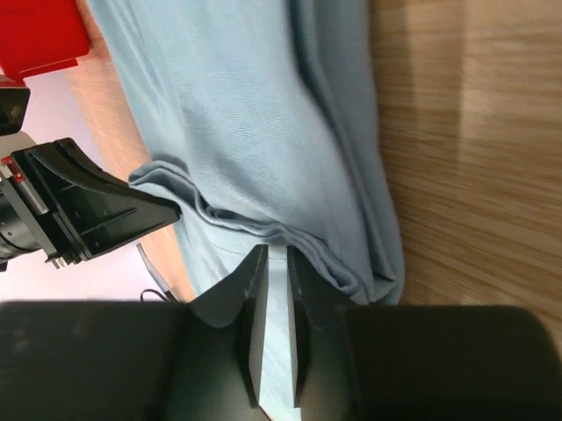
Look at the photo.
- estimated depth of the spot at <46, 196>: 27 centimeters
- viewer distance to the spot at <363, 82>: 9 centimeters
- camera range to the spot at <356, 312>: 3 centimeters
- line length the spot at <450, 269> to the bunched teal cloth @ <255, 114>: 8 centimeters
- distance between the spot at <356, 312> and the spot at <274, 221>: 11 centimeters
